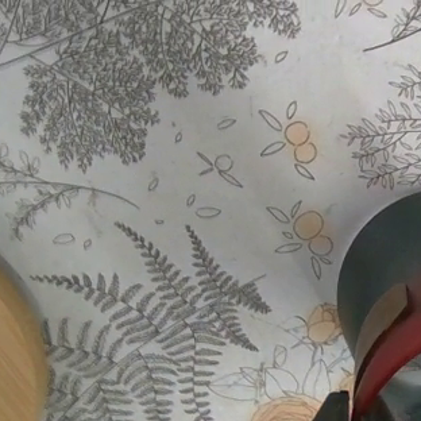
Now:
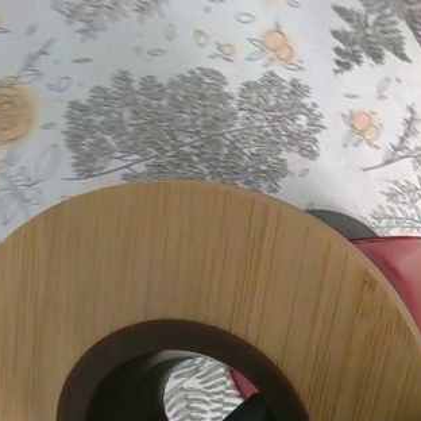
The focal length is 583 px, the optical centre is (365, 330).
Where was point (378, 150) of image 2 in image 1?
[385, 20]
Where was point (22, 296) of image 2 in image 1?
out of view
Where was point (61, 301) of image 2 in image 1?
out of view
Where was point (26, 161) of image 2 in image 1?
out of view
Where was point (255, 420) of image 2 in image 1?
on the gripper
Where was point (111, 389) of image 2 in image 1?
moved
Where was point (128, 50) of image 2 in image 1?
out of view
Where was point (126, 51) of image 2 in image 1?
out of view
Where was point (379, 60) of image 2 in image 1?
out of view
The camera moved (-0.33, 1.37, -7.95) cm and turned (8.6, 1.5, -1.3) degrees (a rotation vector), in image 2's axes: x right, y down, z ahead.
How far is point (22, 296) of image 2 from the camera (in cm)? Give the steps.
Match in image 1: out of view, so can't triangulate
Depth ≈ 12.5 cm
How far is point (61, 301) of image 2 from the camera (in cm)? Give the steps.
Match in image 1: out of view, so can't triangulate
Depth ≈ 12.5 cm
